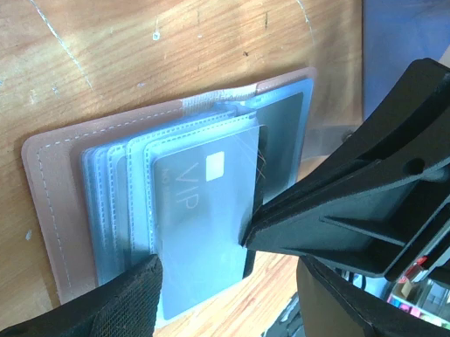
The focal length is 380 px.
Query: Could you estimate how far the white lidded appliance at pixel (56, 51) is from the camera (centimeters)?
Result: not in this picture
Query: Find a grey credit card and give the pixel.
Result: (200, 215)
